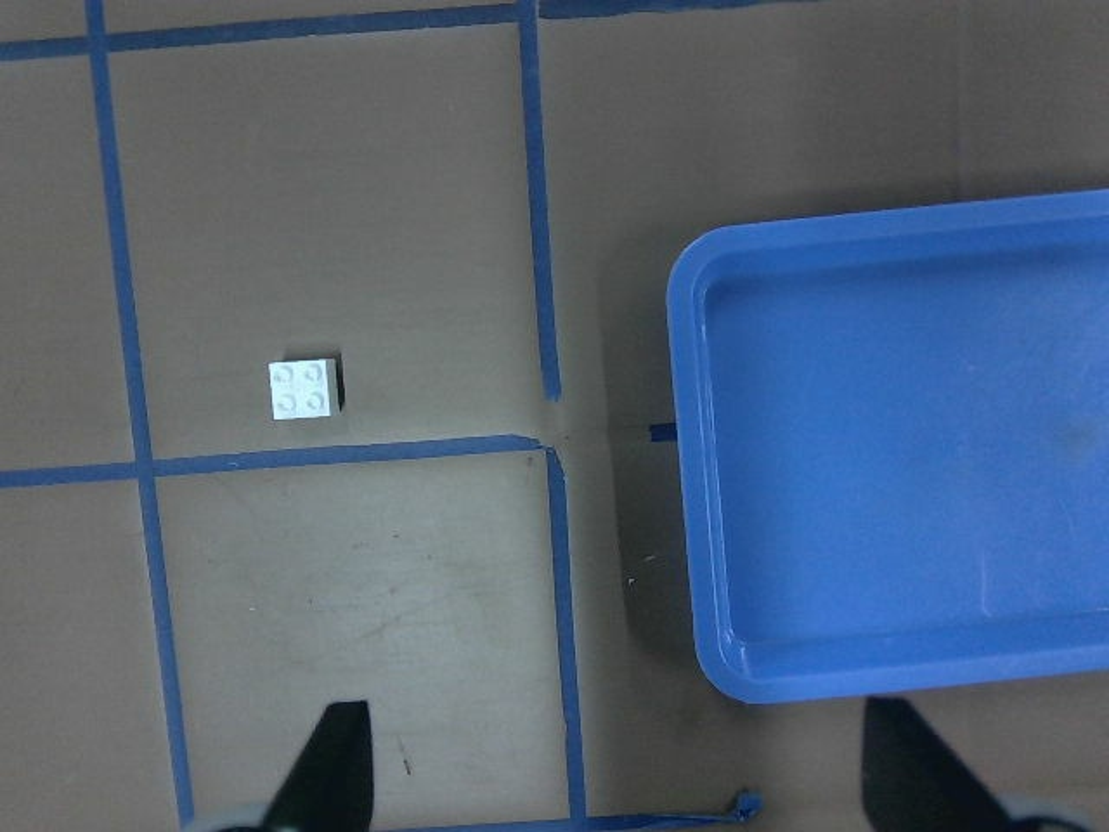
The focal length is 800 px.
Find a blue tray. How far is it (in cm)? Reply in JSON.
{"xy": [891, 373], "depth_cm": 46.8}
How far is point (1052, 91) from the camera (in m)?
0.455
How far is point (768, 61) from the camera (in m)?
0.455
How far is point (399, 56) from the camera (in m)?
0.457
